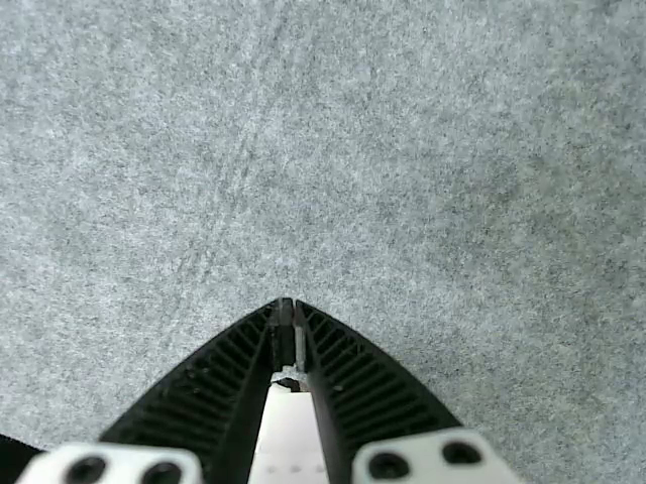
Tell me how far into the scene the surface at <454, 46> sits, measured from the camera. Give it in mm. 206mm
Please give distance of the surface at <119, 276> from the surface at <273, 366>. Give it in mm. 142mm
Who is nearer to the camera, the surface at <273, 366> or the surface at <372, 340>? the surface at <273, 366>
